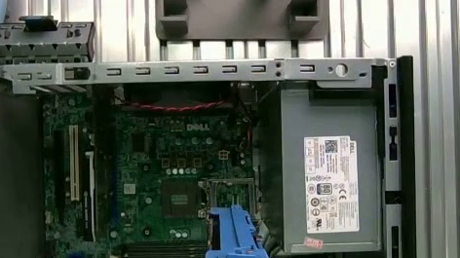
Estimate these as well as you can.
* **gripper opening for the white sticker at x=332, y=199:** 0.042 meters
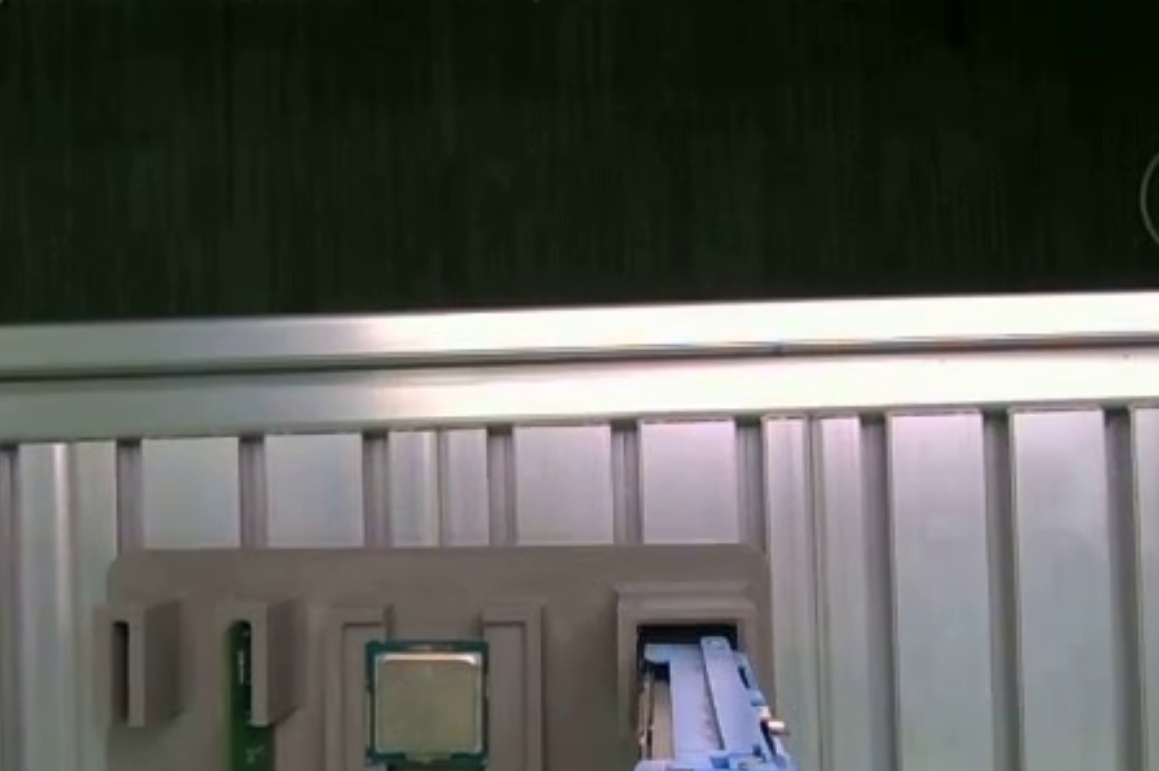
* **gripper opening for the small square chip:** 0.035 meters
